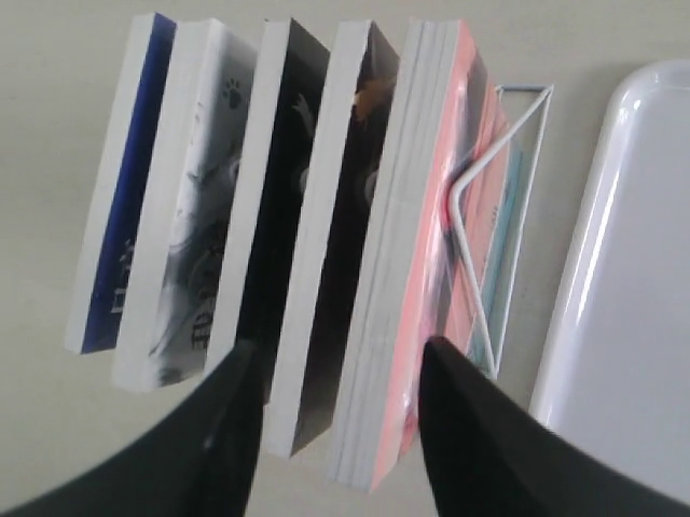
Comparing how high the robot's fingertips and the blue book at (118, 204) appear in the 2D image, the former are lower.
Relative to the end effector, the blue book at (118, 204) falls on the left.
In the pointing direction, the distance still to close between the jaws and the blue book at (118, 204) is 112 millimeters.
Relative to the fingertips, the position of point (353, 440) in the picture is lower.
